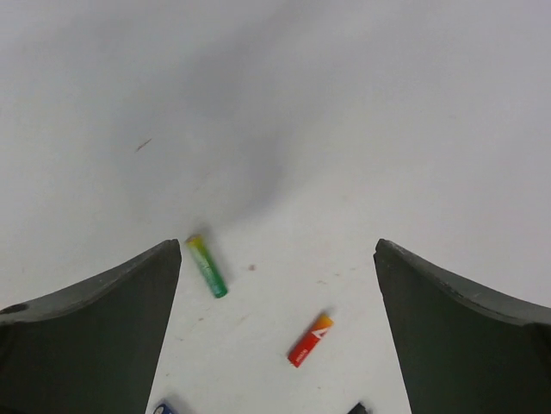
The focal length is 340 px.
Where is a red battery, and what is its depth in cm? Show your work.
Pixel: (318, 329)
Opposite edges: (291, 362), (328, 317)
Apparent span = √((328 - 291)² + (362 - 317)²) = 58 px
Actual span ≈ 4.2 cm
Distance = focal length · actual span / apparent span = 340 · 4.2 / 58 = 24.6 cm
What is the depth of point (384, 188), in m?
0.269
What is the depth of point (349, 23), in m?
0.239
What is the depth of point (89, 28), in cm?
17.6
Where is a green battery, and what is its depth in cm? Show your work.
Pixel: (195, 245)
Opposite edges: (192, 237), (223, 296)
Apparent span = √((223 - 192)² + (296 - 237)²) = 67 px
Actual span ≈ 4.4 cm
Distance = focal length · actual span / apparent span = 340 · 4.4 / 67 = 22.3 cm
